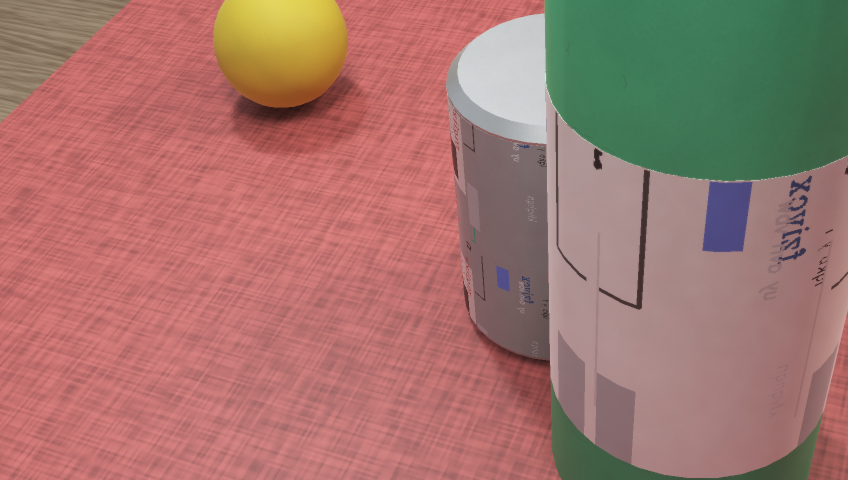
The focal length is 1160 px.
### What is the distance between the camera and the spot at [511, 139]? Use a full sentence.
The z-distance from the camera to the spot at [511, 139] is 364 mm.

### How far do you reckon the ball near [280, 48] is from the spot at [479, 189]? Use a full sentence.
Measured in 3D, the distance from the ball near [280, 48] to the spot at [479, 189] is 174 mm.

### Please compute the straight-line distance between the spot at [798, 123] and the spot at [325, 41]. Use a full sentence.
The estimated distance from the spot at [325, 41] to the spot at [798, 123] is 313 mm.

